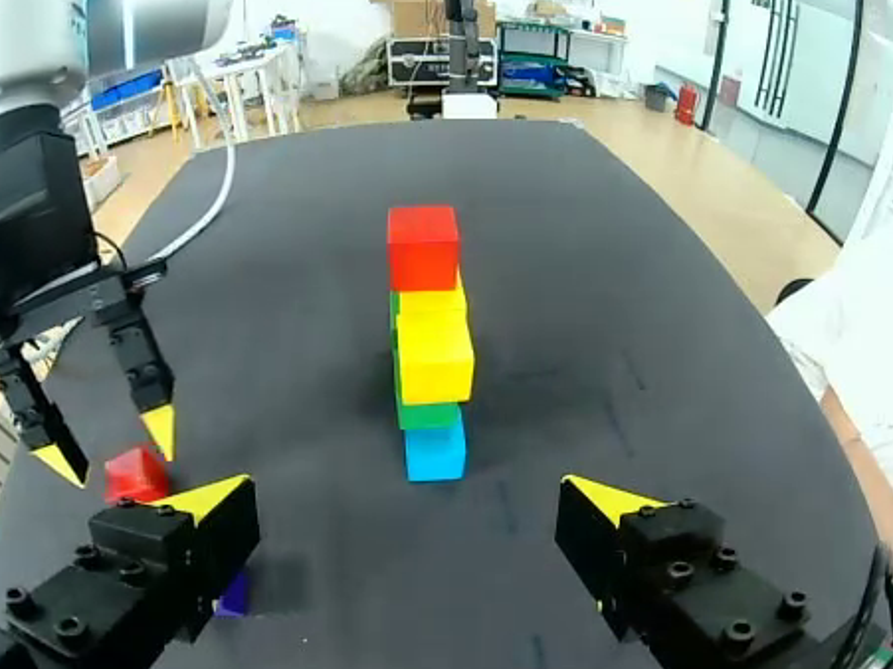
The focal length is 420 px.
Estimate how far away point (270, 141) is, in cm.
60.0
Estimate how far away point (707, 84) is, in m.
2.871
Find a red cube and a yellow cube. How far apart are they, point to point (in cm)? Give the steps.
Red cube: at (420, 232), depth ≈ 18.0 cm
Yellow cube: at (434, 341), depth ≈ 17.5 cm
Gap across the image ≈ 4.8 cm
Depth gap = 18.0 - 17.5 = 0.5 cm
Straight-line distance = √(gap across the image² + depth gap²) = √(4.8² + 0.5²) = 4.8 cm
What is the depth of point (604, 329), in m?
0.296
